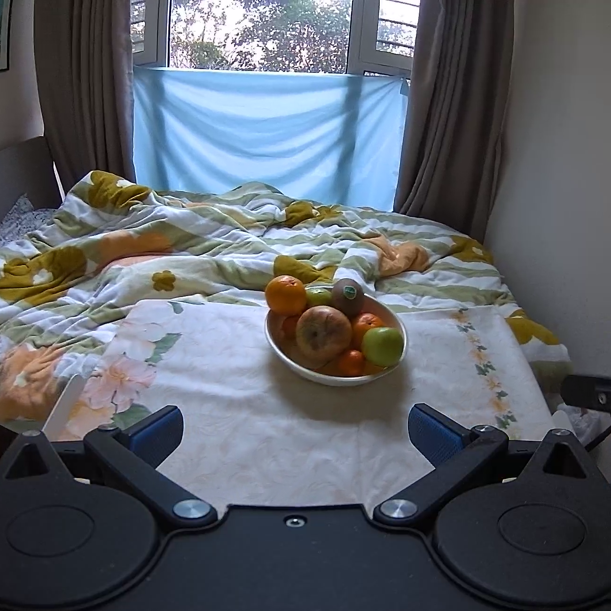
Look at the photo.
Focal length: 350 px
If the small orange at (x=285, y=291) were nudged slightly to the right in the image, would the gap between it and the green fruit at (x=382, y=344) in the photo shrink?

yes

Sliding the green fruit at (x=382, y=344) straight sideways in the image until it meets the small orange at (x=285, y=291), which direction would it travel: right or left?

left

